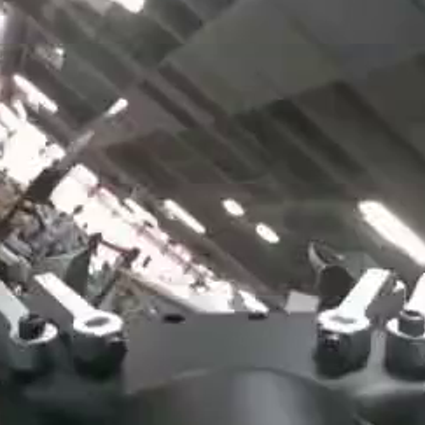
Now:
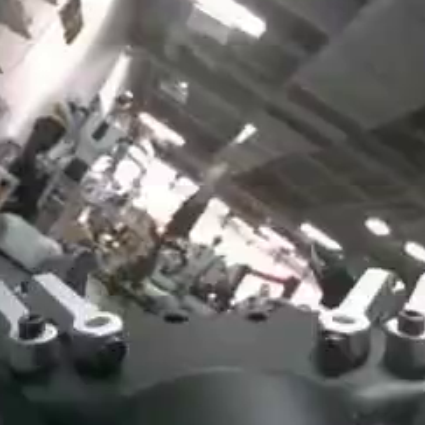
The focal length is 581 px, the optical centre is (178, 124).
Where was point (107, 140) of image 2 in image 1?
out of view
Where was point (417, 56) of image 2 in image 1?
[279, 52]
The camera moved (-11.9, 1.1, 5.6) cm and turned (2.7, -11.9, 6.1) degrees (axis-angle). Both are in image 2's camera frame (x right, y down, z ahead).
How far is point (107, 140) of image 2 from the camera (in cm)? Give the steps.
In image 1: out of view, so can't triangulate
Depth ≈ 509.0 cm
